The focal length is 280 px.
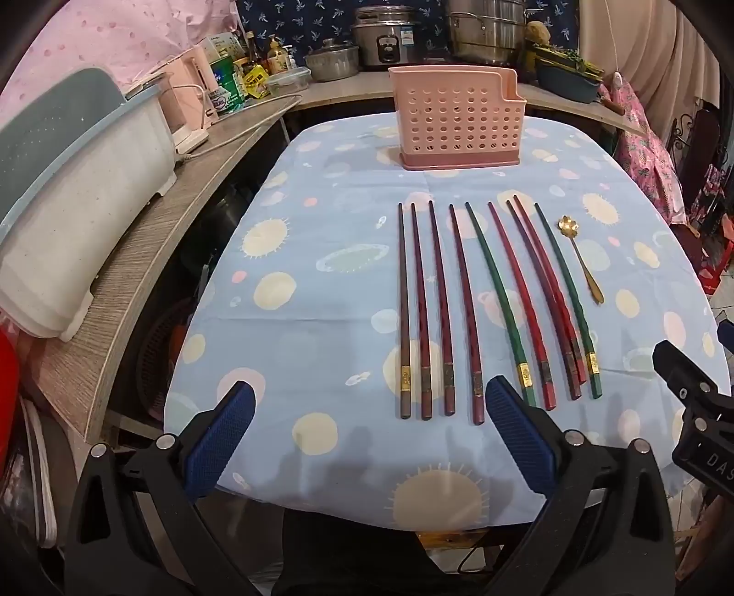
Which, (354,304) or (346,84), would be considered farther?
(346,84)

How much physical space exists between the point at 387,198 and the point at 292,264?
0.14m

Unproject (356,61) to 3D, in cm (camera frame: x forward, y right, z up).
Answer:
(71.0, -3.9, 80.4)

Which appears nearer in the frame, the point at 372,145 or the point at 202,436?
the point at 202,436

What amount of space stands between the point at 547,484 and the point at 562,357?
176 mm

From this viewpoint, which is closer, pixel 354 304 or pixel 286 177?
pixel 354 304

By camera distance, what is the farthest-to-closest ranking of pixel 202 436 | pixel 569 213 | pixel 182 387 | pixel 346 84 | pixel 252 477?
pixel 346 84, pixel 569 213, pixel 182 387, pixel 252 477, pixel 202 436

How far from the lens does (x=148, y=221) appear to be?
315 millimetres

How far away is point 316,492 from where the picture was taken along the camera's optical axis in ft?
0.54

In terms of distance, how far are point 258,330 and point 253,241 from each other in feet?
0.44

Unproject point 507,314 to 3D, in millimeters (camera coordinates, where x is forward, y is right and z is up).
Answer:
(220, 119, -15)

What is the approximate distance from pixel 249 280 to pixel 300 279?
6.5 cm

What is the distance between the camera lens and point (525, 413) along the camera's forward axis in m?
0.08

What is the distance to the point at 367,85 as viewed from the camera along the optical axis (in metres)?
0.62

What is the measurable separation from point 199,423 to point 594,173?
1.854 feet

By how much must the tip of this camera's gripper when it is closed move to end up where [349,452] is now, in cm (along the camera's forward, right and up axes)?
(5.1, -1.3, -7.7)

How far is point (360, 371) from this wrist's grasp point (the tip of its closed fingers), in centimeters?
9.0

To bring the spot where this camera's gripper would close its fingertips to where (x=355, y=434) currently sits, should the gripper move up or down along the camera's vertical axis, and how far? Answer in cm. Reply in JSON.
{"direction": "down", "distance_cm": 6.5}

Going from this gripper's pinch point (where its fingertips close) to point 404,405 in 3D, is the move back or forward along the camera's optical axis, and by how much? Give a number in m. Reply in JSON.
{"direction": "forward", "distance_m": 0.061}

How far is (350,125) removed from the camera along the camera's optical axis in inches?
20.39

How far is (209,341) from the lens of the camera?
255mm

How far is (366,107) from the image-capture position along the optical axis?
1.981 ft

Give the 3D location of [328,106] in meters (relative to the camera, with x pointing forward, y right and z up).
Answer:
(0.612, -0.104, 0.501)

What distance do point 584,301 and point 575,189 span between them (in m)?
0.21

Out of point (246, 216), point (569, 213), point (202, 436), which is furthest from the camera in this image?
point (246, 216)

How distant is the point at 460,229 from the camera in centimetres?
28.9

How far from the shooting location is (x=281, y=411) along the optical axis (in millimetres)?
205
